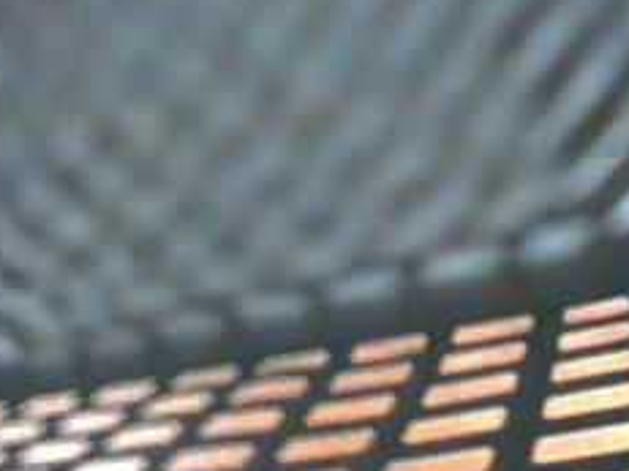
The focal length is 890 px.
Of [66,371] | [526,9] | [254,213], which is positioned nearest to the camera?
[526,9]

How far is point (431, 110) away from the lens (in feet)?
1.031

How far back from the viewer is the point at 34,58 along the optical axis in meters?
0.362

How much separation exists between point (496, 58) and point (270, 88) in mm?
83

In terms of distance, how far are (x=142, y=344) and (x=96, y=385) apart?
0.028 metres

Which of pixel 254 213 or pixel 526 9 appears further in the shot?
pixel 254 213

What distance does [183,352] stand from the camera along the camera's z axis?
362mm

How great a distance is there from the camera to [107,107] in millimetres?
354

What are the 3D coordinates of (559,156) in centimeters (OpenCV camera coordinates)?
(8.5, -2.7, 30.5)

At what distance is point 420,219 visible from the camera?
1.061 feet

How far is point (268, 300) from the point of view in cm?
34.7

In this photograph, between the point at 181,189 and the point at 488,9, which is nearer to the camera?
the point at 488,9

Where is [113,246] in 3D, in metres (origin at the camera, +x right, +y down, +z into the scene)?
(-0.082, 0.005, 0.364)

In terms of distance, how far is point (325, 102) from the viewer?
1.061ft

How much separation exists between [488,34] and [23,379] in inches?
9.66

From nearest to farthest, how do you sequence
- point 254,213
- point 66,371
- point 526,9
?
1. point 526,9
2. point 254,213
3. point 66,371

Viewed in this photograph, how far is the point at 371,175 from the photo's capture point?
0.325m

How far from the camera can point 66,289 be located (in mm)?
375

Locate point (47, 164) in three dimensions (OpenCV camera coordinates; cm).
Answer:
(-11.0, -2.9, 36.8)

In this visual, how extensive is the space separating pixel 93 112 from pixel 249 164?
0.228 feet

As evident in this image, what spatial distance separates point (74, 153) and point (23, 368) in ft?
0.329

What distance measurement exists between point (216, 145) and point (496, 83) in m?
0.108

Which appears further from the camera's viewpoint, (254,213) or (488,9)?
(254,213)
